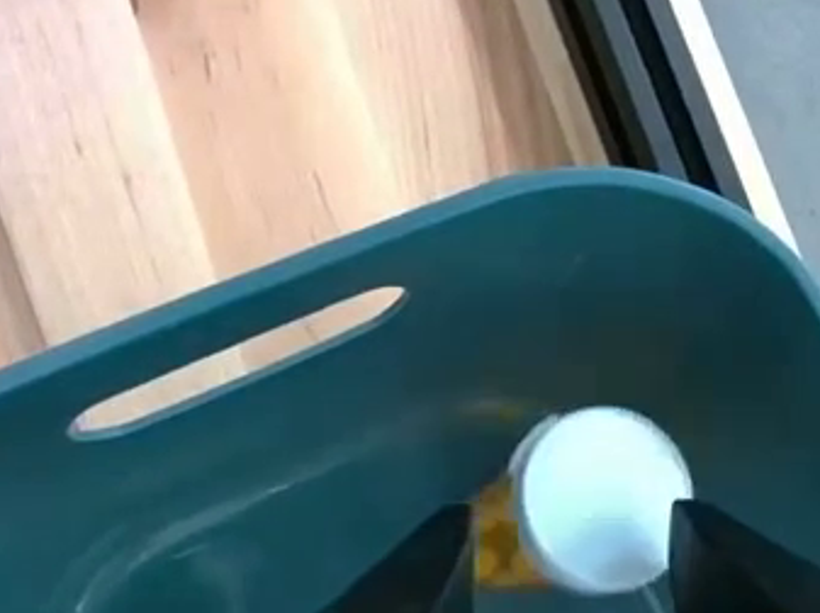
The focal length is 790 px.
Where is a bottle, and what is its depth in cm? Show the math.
Location: (597, 497)
Opposite edges: (585, 410), (622, 591)
Size in pixels = √((622 - 585)² + (591 - 410)²) = 185 px
Physical size ≈ 2.6 cm
Distance = focal length × physical size / size in pixels = 790 × 2.6 / 185 = 11.1 cm
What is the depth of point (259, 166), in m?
0.172
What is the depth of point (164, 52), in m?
0.172
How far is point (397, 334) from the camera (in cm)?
12.2
